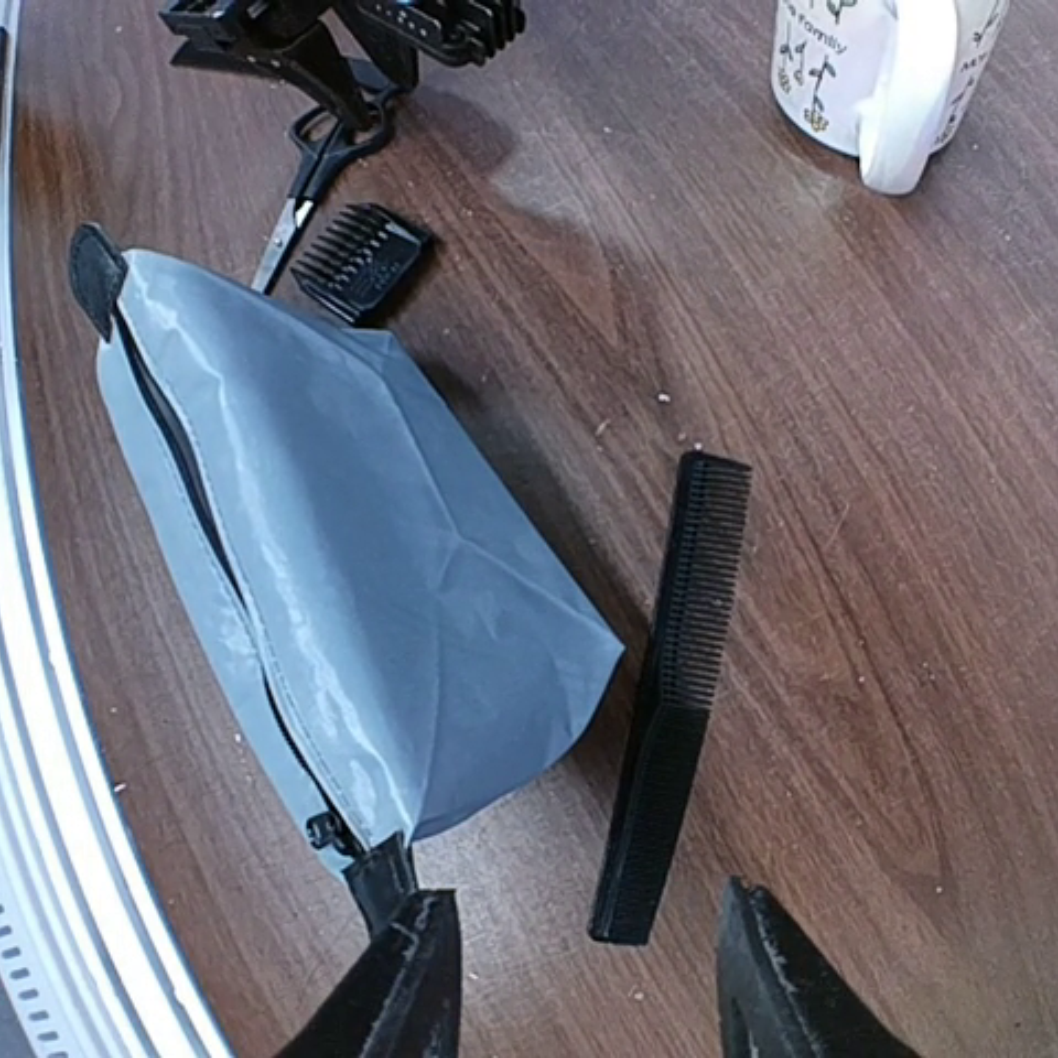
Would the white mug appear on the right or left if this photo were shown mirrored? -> Left
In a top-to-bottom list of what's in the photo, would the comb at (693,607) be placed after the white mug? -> Yes
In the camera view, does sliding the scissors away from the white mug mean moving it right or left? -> Left
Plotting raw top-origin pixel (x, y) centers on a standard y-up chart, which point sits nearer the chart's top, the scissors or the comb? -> The comb
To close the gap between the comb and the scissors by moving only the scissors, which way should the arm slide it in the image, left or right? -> Right
